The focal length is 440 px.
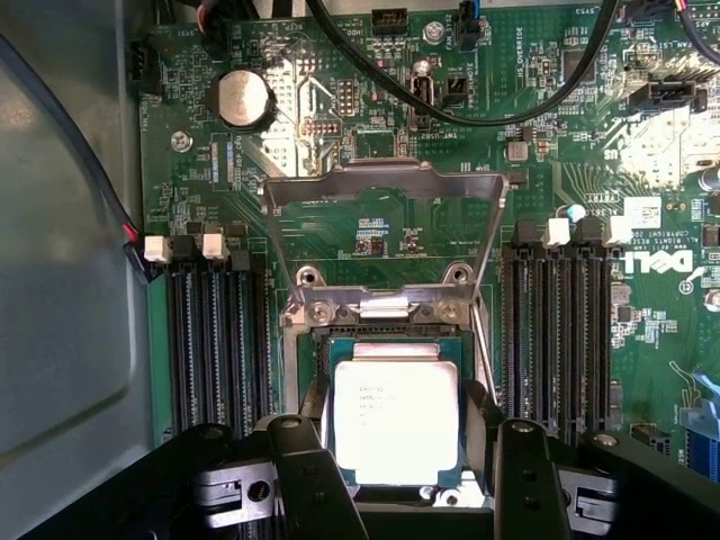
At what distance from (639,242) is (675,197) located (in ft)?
0.067

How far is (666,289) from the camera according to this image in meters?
0.160

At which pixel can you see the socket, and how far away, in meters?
(388, 335), 0.161 meters

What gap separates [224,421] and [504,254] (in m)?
0.122

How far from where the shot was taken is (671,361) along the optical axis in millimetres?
162

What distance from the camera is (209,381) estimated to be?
16.7 cm

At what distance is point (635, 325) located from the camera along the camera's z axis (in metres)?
0.162

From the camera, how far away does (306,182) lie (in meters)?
0.106

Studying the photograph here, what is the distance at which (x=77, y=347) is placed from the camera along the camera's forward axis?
134 millimetres

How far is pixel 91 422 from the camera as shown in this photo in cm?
14.0

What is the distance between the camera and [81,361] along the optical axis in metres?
0.136

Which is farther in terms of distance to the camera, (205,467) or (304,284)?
(304,284)

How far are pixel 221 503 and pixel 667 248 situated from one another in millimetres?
167

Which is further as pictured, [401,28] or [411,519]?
[401,28]

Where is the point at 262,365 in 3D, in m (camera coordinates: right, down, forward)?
(-0.036, 0.034, 0.166)

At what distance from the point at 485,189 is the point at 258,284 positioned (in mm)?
91

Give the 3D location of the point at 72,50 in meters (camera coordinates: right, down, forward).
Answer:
(-0.088, -0.069, 0.134)
